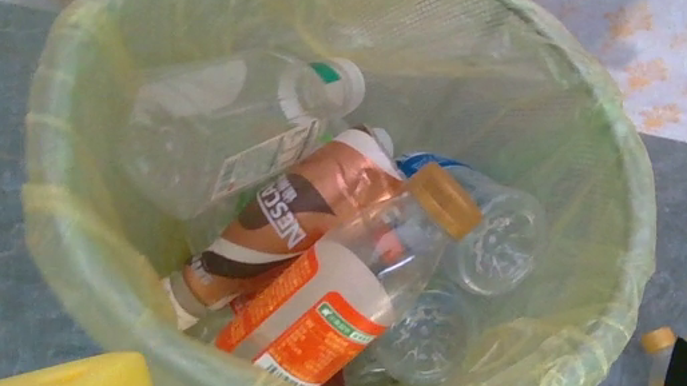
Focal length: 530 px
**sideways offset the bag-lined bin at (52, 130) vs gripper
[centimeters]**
12.3 centimeters left

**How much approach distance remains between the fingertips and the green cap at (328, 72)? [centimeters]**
25.6 centimeters

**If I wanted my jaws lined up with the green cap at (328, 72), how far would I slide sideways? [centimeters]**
5.0 centimeters left

